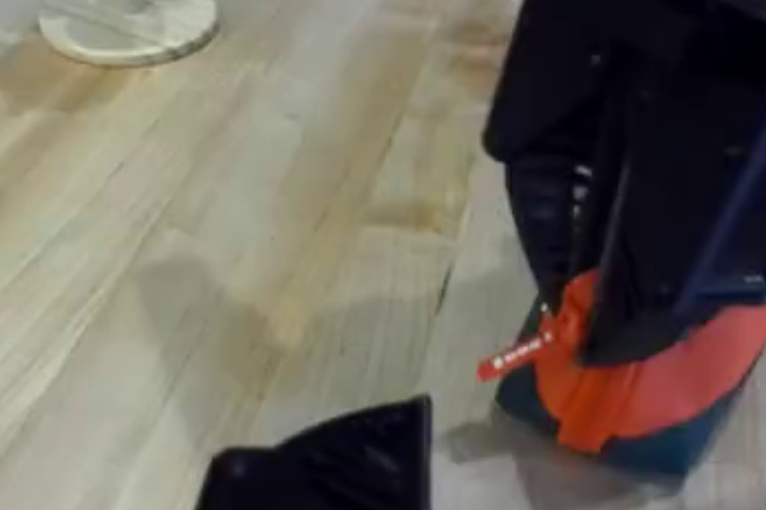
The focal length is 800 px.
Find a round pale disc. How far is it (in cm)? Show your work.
Pixel: (100, 34)
Opposite edges: (43, 8), (211, 31)
Apparent size = √((211 - 43)² + (31 - 8)²) = 170 px
Actual size ≈ 10.0 cm
Distance from the camera = focal length · actual size / apparent size = 800 · 10.0 / 170 = 47.1 cm
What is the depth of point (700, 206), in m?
0.180
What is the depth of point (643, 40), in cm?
17.2
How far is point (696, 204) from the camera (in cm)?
18.1
